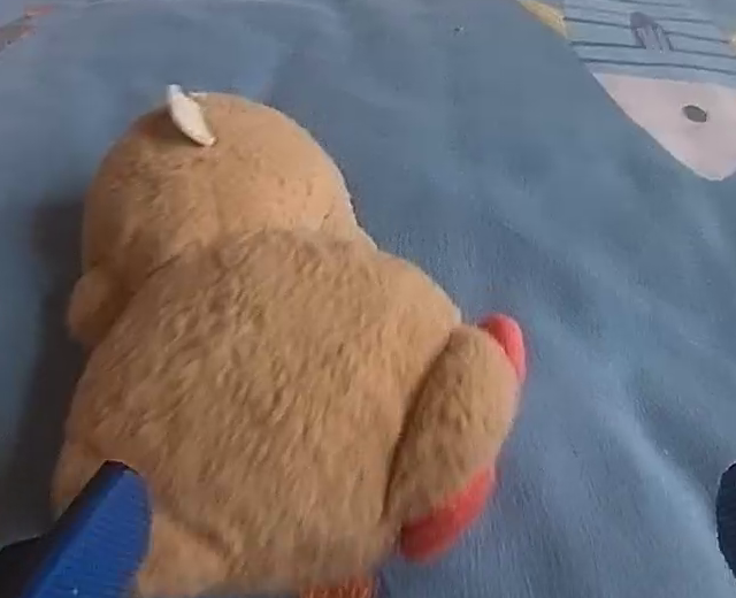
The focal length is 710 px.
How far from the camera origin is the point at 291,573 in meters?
0.125

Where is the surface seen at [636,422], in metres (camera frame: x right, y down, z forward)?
(0.071, 0.033, 0.176)

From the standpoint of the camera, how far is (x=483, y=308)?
19.8cm

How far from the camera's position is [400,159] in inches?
9.27

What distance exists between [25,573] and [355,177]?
0.564 feet

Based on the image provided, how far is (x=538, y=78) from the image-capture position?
0.265 meters

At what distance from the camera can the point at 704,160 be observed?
23.6cm

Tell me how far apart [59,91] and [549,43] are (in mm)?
206

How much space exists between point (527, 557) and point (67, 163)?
19.4cm

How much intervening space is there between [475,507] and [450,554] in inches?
1.10

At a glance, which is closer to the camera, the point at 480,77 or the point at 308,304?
the point at 308,304

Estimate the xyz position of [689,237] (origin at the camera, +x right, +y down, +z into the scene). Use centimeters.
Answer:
(10.5, -2.0, 21.4)

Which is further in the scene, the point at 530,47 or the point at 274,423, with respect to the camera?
the point at 530,47

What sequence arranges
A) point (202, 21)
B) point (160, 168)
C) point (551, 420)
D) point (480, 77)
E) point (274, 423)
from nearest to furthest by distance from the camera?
point (274, 423) < point (160, 168) < point (551, 420) < point (480, 77) < point (202, 21)

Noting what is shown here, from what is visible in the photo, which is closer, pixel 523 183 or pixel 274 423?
pixel 274 423

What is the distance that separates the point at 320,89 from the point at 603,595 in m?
0.200

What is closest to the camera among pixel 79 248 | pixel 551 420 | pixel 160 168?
pixel 160 168

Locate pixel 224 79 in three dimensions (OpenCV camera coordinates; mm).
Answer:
(-57, -85, 264)

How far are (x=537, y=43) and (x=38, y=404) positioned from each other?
0.238 meters

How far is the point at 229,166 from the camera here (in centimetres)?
15.4

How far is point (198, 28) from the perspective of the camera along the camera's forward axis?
11.45 inches

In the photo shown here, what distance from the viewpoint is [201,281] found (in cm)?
13.5

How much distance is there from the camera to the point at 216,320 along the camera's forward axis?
12.8cm
